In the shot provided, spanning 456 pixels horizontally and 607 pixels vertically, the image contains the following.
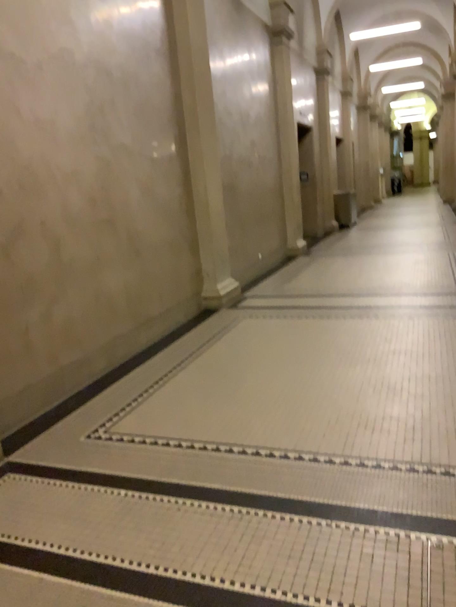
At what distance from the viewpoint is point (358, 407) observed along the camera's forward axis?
10.1 feet

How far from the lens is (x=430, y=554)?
188 cm

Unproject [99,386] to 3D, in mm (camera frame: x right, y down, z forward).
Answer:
(-961, 679, 3850)

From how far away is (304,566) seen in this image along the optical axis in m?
1.89

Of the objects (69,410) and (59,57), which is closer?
(69,410)

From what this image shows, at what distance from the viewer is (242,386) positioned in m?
3.57

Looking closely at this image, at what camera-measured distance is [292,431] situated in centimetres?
288

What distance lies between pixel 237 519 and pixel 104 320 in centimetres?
266

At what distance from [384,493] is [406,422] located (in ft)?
2.23

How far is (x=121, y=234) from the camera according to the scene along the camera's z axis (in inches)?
185

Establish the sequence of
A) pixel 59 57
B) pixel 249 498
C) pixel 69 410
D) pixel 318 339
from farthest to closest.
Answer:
pixel 318 339
pixel 59 57
pixel 69 410
pixel 249 498

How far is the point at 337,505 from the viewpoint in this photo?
222 centimetres

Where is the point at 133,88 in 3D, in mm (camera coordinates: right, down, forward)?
(-907, -2021, 4918)

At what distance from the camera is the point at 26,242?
356cm

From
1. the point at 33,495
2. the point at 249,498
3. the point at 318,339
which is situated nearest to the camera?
the point at 249,498

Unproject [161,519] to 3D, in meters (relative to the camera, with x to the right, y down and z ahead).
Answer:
(-0.29, 0.98, 2.24)

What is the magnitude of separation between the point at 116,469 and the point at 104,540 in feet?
1.84

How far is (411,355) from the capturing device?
150 inches

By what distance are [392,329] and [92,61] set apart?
11.3ft

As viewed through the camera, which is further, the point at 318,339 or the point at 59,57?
the point at 318,339

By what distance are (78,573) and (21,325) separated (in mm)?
1972

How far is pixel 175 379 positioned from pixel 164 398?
0.33 m
